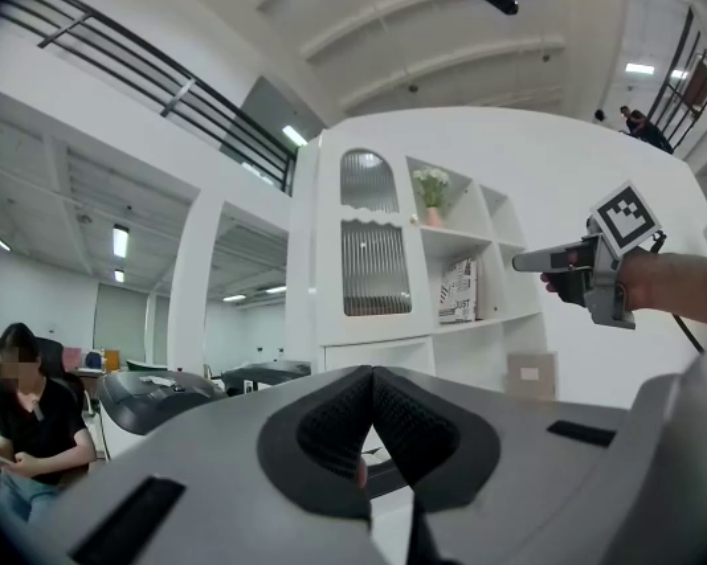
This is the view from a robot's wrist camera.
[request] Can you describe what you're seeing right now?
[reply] I see a white cabinet with ribbed glass panels and open shelves in a bright room, with a hand holding a gripper-like device with a square marker on the right and a seated person on the left.
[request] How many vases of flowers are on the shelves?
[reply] Just one.
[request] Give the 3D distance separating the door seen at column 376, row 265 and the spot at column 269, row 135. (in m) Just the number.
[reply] 2.807
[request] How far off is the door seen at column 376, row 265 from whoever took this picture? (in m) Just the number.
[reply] 0.497
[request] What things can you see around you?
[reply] A white cabinet, flowers in a vase, books, a cardboard box, a handheld device with a marker, people, railings and ceiling lights.
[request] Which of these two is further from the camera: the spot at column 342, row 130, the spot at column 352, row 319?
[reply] spot at column 342, row 130
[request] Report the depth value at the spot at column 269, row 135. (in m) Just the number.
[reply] 2.188
